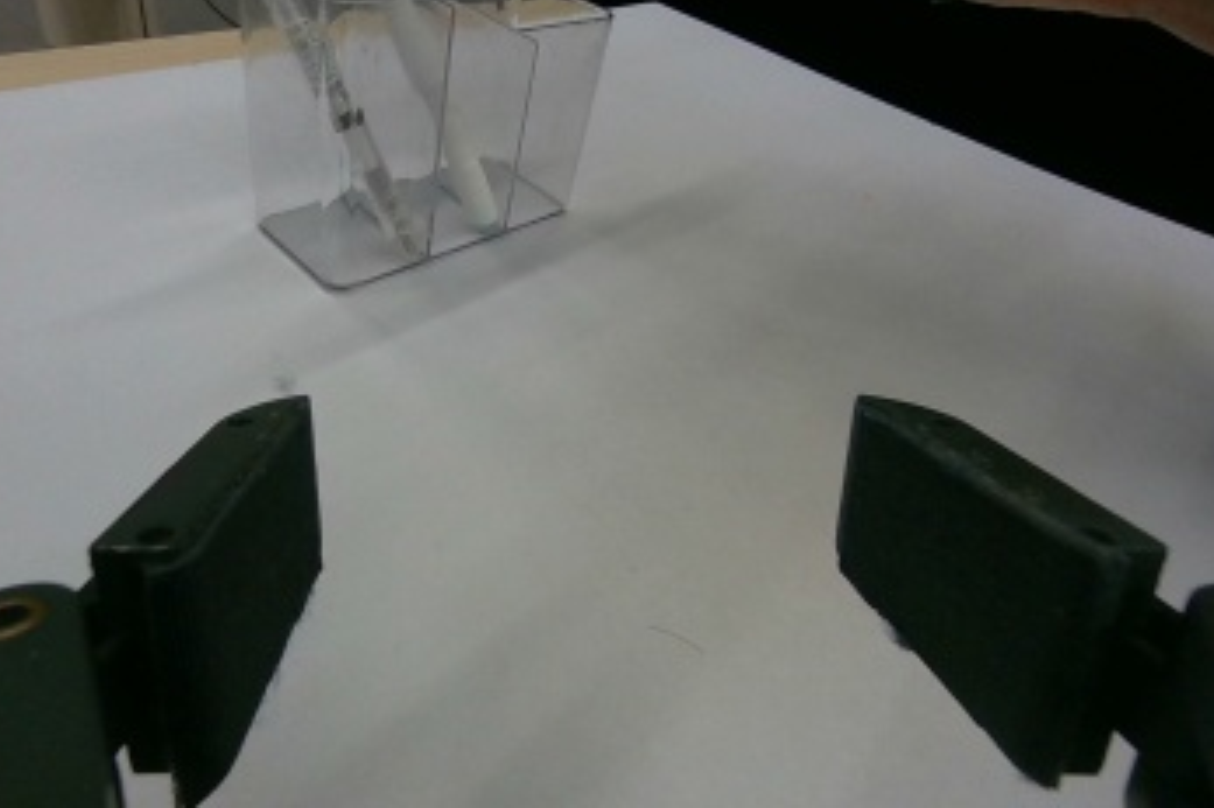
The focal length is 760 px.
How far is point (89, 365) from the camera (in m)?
0.232
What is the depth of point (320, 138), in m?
0.242
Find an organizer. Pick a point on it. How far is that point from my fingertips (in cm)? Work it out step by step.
Where the fingertips would meet: pixel (581, 439), depth ≈ 11.4 cm
Organizer: pixel (421, 68), depth ≈ 24.0 cm
Ahead = object depth − fingertip depth = 24.0 − 11.4 = 12.6 cm
Right of the fingertips ≈ -4.0 cm
Down from the fingertips ≈ -10.9 cm
Straight-line distance = √(ahead² + right² + down²) = √(12.6² + (-4.0)² + (-10.9)²) = 17.1 cm
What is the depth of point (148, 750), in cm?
6.7
